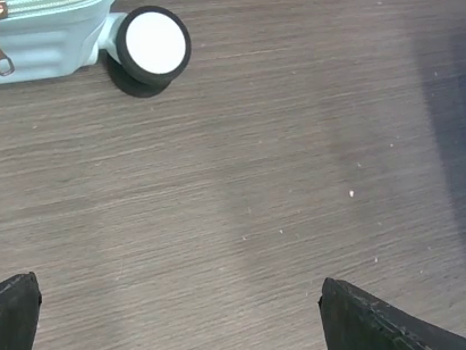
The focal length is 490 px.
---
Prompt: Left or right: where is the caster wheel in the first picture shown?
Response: Left.

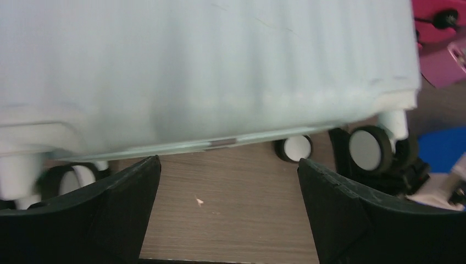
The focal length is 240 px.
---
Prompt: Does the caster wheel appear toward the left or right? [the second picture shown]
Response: Right.

